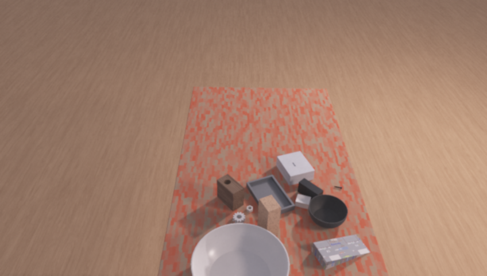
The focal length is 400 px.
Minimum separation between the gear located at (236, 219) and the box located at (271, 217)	3.6 centimeters
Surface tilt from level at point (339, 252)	13 degrees
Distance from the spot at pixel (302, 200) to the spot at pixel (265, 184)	12.7 centimeters
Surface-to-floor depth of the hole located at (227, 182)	1.2 centimeters
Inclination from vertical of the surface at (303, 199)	89 degrees
